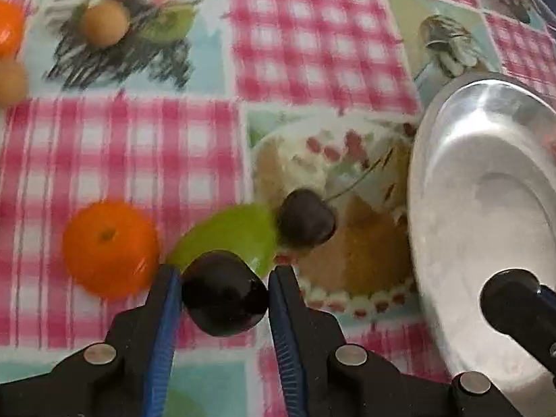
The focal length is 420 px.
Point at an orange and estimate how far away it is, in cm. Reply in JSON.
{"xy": [109, 241], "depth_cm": 14.8}
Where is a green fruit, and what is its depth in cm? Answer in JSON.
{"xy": [244, 229], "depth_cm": 16.5}
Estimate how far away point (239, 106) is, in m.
0.220
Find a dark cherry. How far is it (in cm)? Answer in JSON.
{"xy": [225, 299], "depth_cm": 12.0}
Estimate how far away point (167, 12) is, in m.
0.238
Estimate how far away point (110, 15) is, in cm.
20.7
